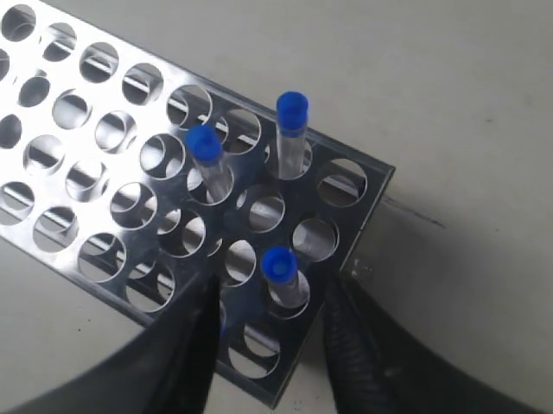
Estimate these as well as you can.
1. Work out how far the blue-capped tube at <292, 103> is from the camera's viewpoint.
15.3 cm.
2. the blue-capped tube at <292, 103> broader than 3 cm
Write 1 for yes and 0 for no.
0
